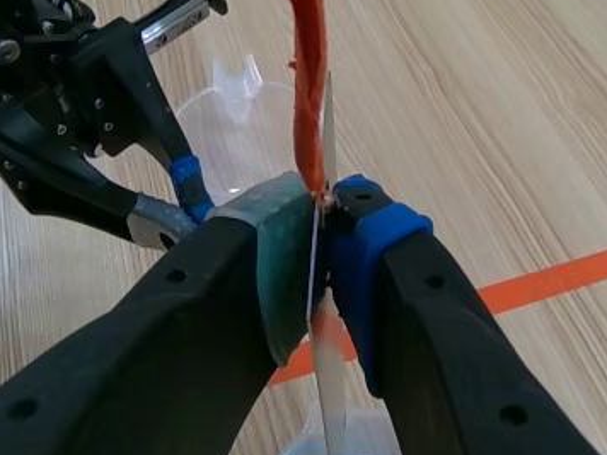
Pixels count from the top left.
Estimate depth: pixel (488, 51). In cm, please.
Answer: Roughly 55.7 centimetres.
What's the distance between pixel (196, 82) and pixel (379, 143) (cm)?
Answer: The distance is about 15.8 centimetres.
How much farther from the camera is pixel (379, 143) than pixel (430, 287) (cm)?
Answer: 40.9 centimetres.
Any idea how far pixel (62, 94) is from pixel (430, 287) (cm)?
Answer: It comes to 22.7 centimetres.
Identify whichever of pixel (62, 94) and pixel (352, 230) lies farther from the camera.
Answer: It would be pixel (62, 94).
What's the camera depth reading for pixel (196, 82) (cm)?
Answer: Close to 54.3 centimetres.
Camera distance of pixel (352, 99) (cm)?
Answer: I'd estimate 52.7 centimetres.
